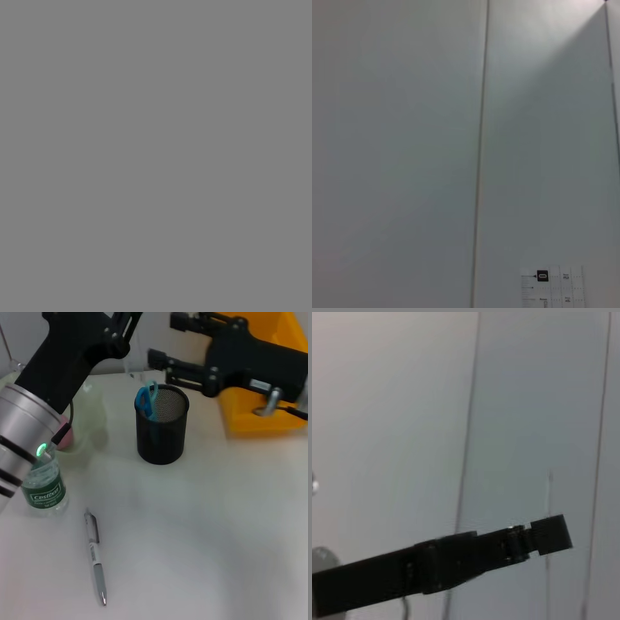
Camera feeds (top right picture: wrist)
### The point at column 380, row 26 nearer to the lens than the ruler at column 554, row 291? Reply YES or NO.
YES

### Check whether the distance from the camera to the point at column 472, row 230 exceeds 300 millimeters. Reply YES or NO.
YES

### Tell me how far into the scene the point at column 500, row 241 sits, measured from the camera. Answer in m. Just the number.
0.533

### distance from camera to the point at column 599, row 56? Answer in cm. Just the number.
85.6

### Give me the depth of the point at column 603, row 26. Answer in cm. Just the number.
90.3

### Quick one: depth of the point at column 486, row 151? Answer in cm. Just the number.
55.3

